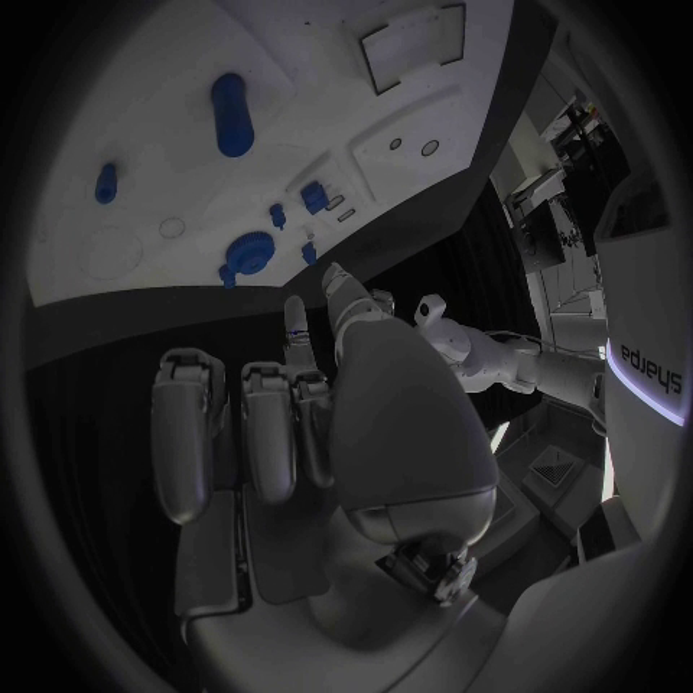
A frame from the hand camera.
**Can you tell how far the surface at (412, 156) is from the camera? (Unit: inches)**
6.5 in.

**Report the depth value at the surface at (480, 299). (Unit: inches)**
39.8 in.

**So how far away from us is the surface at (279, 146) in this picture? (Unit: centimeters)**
11.1 cm.

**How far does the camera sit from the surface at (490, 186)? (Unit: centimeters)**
97.3 cm.

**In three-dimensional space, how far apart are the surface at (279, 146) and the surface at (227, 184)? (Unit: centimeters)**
4.8 cm.

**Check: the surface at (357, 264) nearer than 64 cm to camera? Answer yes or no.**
Yes.

